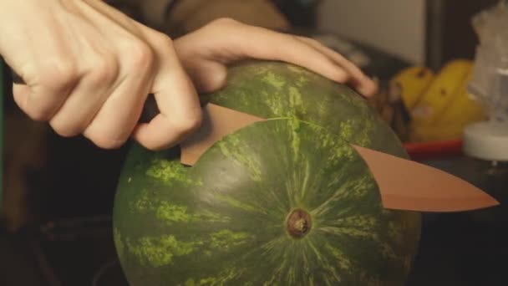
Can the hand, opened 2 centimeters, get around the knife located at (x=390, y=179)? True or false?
false
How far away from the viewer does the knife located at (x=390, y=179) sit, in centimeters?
around 71.6 centimeters
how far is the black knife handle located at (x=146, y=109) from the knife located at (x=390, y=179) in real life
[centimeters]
around 16.3 centimeters
